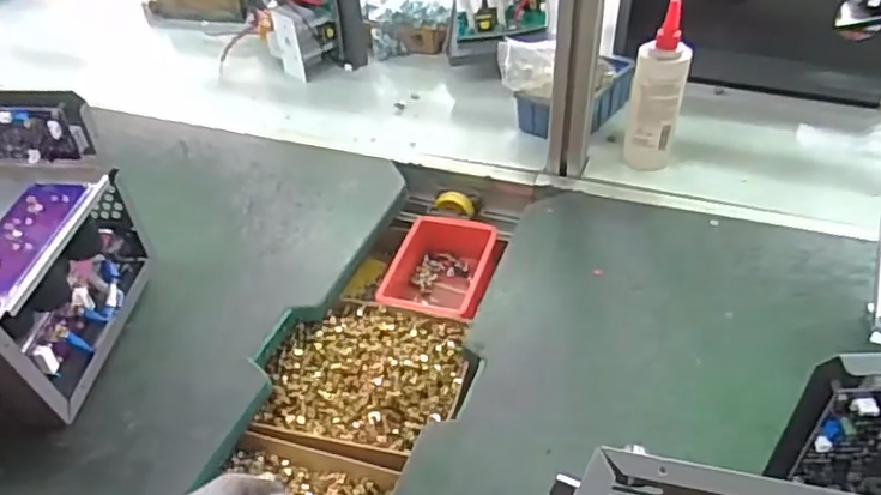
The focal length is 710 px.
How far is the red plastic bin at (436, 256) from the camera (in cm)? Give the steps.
Endpoints: (394, 254), (491, 277)
Actual size ≈ 10.8 cm
Apparent size = √((491 - 394)² + (277 - 254)²) = 100 px
Depth = focal length · actual size / apparent size = 710 · 10.8 / 100 = 76.7 cm
